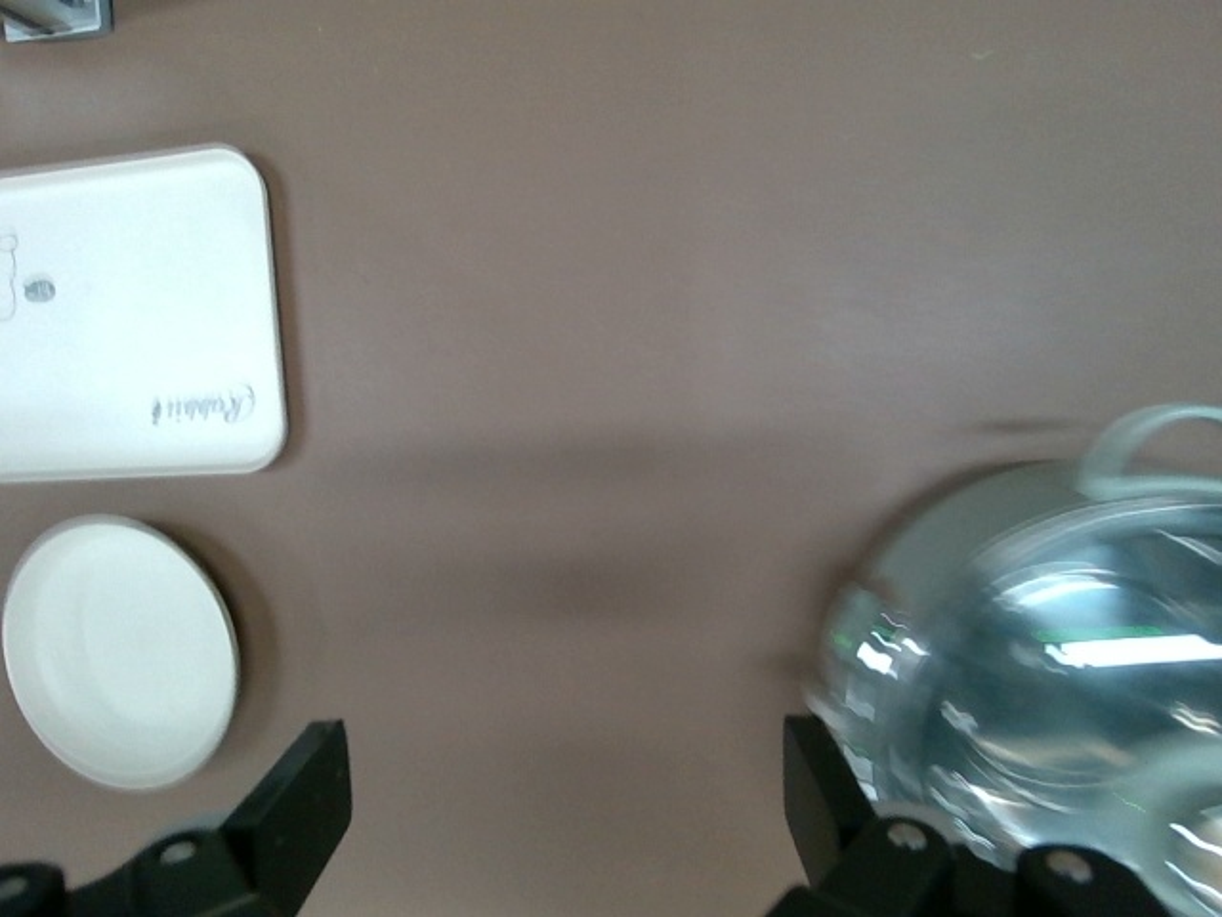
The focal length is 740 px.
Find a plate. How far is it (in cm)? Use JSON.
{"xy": [119, 650], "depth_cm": 55.1}
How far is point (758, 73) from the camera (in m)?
0.419
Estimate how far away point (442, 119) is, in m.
0.460
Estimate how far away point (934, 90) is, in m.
0.402
